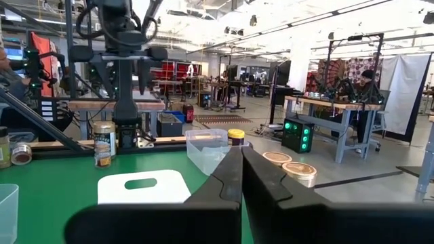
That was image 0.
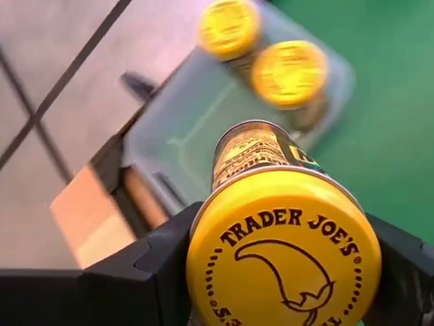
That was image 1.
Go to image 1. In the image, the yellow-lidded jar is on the right.
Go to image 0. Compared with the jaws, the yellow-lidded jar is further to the right in the image.
